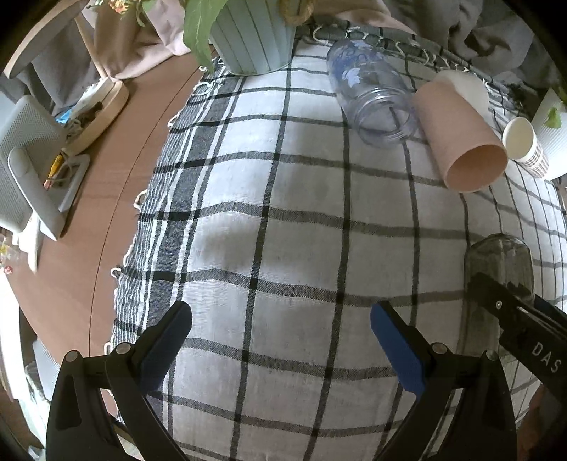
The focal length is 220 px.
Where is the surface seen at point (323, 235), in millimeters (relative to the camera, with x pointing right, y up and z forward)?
(29, 4, 150)

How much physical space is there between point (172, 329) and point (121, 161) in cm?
24.5

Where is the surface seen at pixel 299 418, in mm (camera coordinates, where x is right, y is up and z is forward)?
(13, -126, 115)

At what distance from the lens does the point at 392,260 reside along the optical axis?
141 millimetres

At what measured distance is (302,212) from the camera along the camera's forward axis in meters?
0.16

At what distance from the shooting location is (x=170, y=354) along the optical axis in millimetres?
75

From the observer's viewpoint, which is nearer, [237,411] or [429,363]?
[429,363]

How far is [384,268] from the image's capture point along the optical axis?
0.14m

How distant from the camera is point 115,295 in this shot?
15.9 centimetres

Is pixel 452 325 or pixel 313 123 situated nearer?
pixel 452 325

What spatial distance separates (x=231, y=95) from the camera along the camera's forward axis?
0.676ft

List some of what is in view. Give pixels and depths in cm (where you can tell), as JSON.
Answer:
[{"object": "pale blue flower pot", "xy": [255, 35]}, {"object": "cloth", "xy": [283, 212], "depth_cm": 15.7}]

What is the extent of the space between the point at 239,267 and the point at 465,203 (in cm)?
20.7

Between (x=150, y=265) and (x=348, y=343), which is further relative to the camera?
(x=150, y=265)

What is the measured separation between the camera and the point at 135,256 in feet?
0.54

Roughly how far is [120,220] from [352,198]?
0.22 m

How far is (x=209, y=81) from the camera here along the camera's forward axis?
219 mm

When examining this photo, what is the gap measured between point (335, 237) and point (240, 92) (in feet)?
0.65
